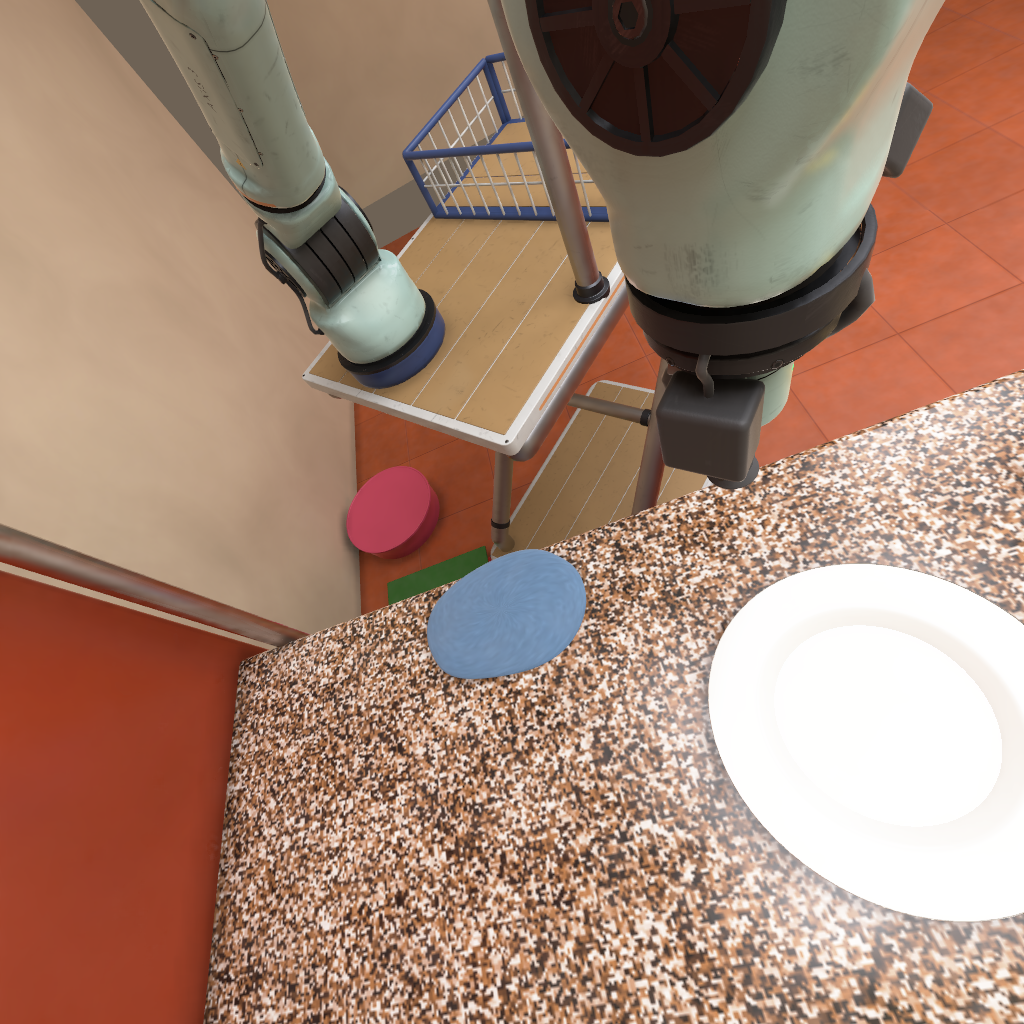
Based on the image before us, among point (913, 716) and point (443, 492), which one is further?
point (443, 492)

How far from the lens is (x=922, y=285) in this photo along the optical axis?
158.4 cm

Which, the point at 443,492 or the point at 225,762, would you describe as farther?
the point at 443,492

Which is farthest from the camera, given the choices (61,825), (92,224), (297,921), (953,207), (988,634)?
(953,207)

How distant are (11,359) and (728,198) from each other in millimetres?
1416

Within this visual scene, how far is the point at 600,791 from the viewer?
0.469 metres

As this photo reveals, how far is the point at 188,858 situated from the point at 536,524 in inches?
44.65

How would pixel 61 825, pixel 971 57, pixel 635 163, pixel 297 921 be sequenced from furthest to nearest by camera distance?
pixel 971 57 > pixel 297 921 > pixel 61 825 > pixel 635 163

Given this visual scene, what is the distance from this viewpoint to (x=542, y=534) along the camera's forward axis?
1520 mm

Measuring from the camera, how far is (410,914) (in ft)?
1.582

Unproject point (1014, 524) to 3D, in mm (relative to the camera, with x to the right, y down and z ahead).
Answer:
(441, 11, 442)

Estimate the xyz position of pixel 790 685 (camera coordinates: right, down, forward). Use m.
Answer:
(0.247, 0.154, 0.446)

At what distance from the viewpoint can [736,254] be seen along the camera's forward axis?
11.8cm

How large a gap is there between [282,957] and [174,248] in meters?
1.899

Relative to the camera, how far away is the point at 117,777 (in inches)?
20.37

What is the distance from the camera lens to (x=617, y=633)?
1.736 feet

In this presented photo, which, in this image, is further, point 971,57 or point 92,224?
point 971,57

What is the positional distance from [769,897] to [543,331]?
64.9 cm

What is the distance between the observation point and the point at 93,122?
4.857 feet

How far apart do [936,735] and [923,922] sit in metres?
0.128

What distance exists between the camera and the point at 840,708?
42.5 cm

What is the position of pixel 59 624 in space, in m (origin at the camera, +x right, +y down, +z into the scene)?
(-0.467, 0.116, 0.519)

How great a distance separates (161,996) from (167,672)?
30.9 centimetres
